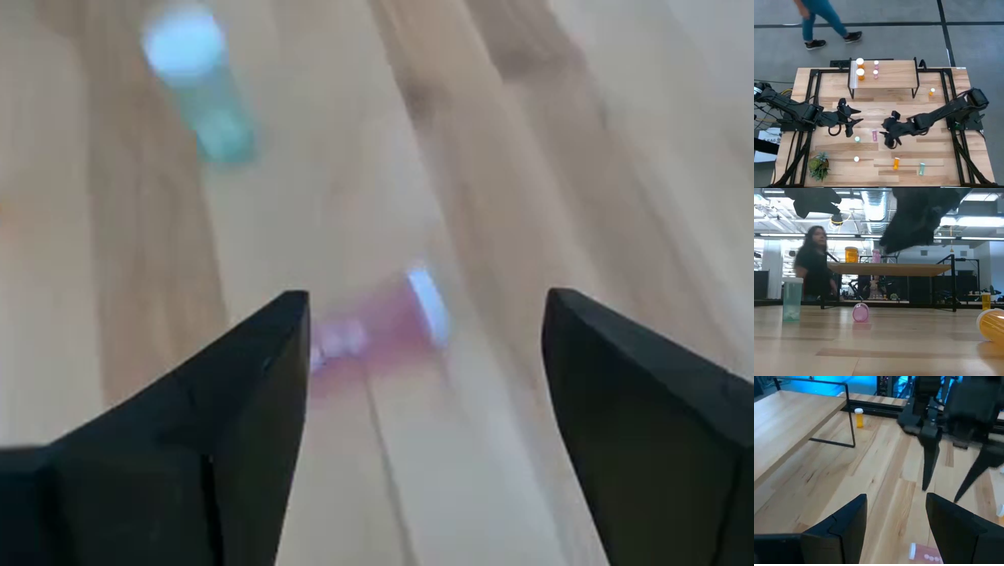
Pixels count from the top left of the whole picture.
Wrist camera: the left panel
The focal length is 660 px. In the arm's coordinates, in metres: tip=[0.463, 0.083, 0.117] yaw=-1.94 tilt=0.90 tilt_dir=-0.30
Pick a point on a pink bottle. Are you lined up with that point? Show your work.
Pink bottle: at (379, 325)
Spot straight below the gripper: (436, 453)
Error right in the image ≈ -0.018 m
Error up in the image ≈ 0.043 m
Image right, in the arm's axes = (cos(yaw), sin(yaw)) = (cos(-1.94), sin(-1.94)) = (-0.361, -0.933)
Image up, in the arm's axes = (-sin(yaw), cos(yaw)) = (0.933, -0.361)
Move = error right * image right + error up * image up = -0.018 * (-0.361, -0.933) + 0.043 * (0.933, -0.361) = (0.047, 0.001) m
Target = tip + move = (0.463, 0.083) + (0.047, 0.001) = (0.510, 0.084) m
Distance to move = sqrt(0.047^2 + 0.001^2) = 0.047 m
Lined up (within 0.02 m)? 0.047 >= 0.02, so no
